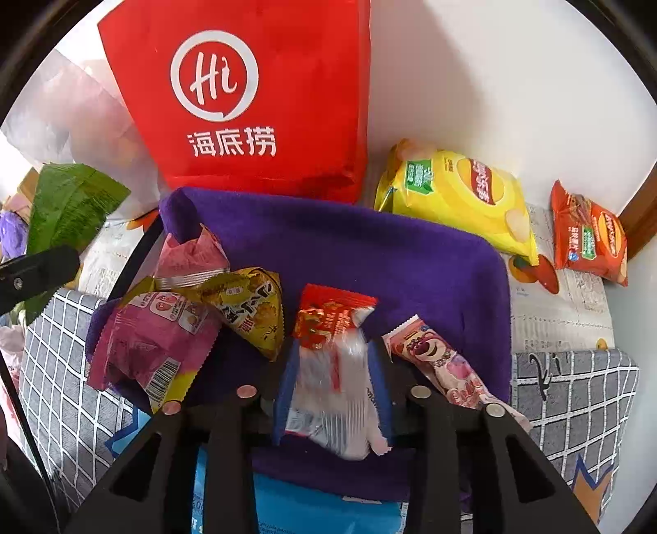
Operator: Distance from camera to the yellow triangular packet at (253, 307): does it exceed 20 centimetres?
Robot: no
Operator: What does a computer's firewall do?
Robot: Filters network traffic to block unwanted connections
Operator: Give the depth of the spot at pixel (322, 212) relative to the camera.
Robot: Somewhere near 21.7 centimetres.
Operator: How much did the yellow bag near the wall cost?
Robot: I can't tell what it cost from the photo.
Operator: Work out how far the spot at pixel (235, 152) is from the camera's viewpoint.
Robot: Roughly 19.3 centimetres from the viewpoint.
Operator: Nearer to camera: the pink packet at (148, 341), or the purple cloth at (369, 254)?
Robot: The pink packet.
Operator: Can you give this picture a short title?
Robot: Snack packets within a gripper's reach
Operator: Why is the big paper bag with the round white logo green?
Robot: The big bag with the round white logo is actually red.
